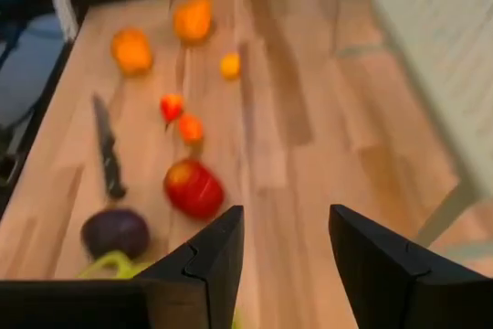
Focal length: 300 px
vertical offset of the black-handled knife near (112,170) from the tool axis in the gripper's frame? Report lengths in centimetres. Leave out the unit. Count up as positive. -8.1
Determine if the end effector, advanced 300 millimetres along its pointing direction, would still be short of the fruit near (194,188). no
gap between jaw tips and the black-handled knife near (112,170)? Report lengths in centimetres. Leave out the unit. 33.1
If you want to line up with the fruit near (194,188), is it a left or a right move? left
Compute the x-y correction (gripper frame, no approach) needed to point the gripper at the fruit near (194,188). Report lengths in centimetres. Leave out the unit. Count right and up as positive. -8.0, -6.8
